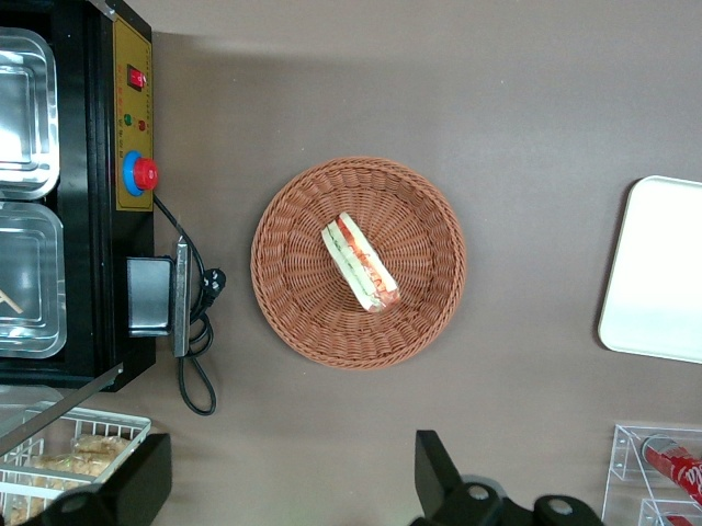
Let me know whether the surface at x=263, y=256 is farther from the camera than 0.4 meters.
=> yes
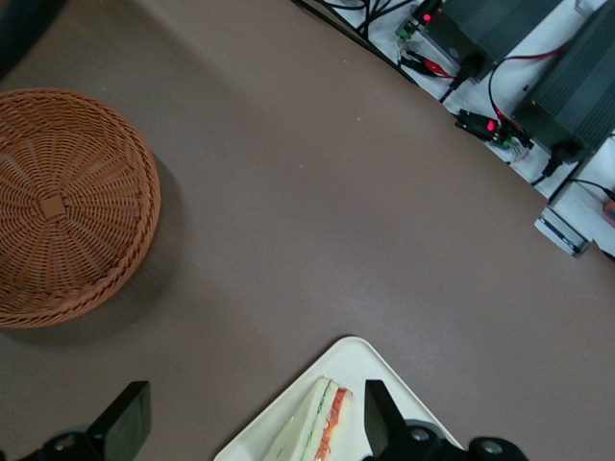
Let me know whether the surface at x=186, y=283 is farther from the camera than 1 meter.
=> no
